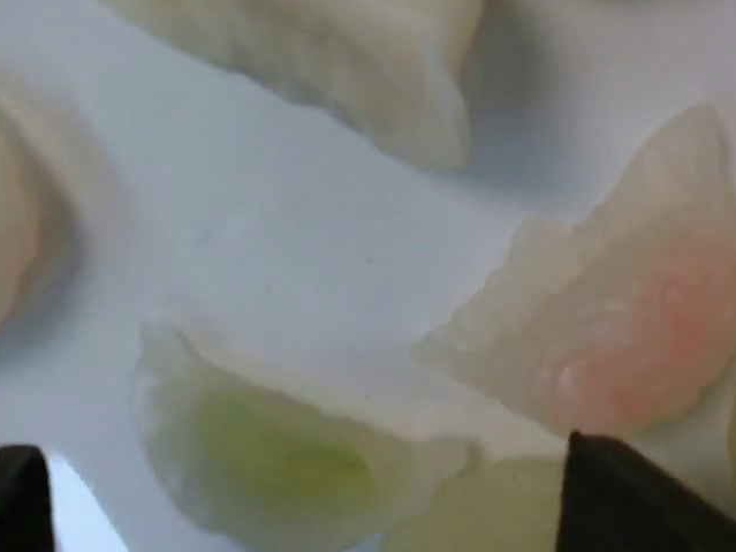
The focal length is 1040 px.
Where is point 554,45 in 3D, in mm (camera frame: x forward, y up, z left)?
(142, 31, -25)

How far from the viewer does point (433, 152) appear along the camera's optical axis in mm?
137

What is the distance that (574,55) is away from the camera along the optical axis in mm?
142

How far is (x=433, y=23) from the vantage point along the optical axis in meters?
0.13

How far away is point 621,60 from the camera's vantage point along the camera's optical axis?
0.14 m

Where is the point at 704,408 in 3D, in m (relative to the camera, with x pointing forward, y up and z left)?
(0.155, -0.019, -0.047)

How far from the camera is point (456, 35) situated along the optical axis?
0.422 feet

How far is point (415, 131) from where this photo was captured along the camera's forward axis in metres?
0.14

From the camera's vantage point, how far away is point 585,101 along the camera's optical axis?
0.14 metres

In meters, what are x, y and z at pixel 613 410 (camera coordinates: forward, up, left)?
(0.148, -0.018, -0.033)

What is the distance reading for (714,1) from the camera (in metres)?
0.14

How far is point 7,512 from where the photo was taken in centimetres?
9.2
